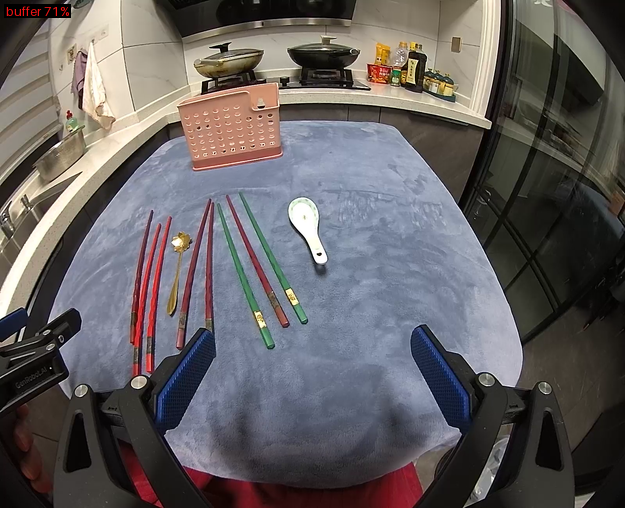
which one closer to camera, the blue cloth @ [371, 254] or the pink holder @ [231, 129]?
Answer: The blue cloth
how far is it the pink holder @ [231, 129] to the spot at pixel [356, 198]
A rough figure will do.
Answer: 26 cm
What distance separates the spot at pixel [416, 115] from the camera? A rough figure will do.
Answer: 74 cm
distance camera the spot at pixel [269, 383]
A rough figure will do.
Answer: 19 cm
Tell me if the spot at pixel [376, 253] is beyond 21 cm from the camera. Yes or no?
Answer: Yes
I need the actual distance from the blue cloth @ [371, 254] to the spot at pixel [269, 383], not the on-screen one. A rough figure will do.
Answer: 18 cm
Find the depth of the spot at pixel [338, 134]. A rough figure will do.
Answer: 52 cm
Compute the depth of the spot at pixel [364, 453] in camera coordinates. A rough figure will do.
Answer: 14 cm
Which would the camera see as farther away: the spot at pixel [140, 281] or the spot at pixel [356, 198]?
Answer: The spot at pixel [356, 198]
